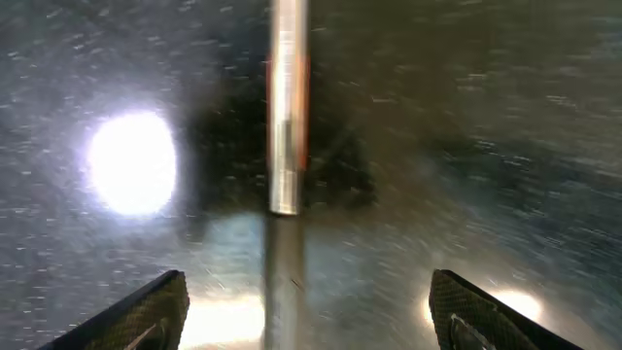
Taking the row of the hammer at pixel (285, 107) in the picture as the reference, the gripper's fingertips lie below it.
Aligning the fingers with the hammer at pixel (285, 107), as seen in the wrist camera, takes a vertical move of 4.7 centimeters up.
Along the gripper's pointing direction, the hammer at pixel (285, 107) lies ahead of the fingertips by 2.3 centimeters.
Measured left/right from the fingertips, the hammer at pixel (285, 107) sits 0.8 centimeters to the left.
